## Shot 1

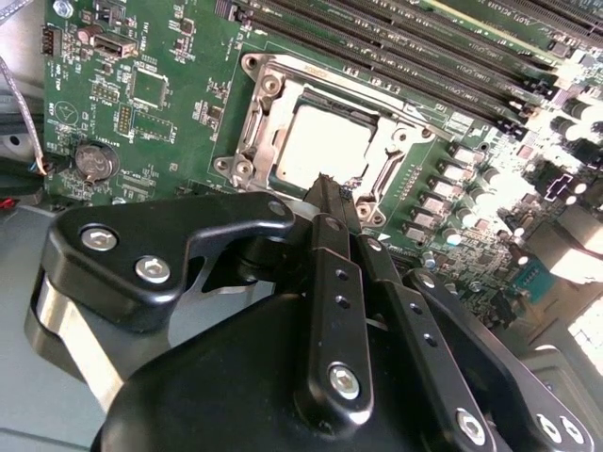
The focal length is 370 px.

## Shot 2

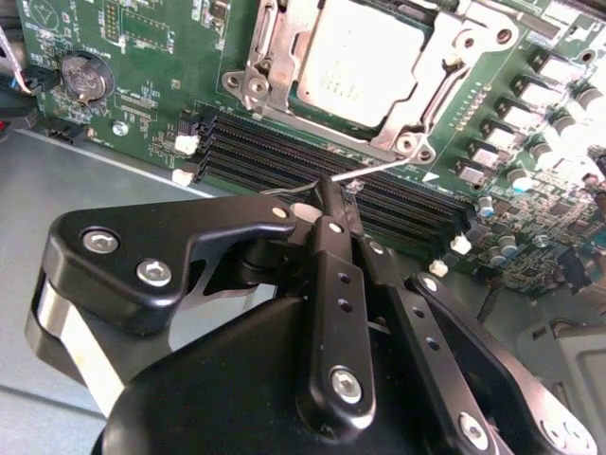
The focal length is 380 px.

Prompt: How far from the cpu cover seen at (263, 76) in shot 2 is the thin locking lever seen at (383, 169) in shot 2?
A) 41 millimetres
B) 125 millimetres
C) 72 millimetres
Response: C)

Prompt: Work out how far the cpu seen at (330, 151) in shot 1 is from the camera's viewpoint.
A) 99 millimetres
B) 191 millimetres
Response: B)

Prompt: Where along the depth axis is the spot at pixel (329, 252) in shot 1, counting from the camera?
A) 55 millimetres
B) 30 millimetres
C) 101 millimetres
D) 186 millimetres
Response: C)

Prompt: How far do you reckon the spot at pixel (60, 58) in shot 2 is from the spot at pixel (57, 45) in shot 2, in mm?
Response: 6 millimetres

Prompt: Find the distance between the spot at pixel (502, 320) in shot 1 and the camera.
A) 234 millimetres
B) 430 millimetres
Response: A)

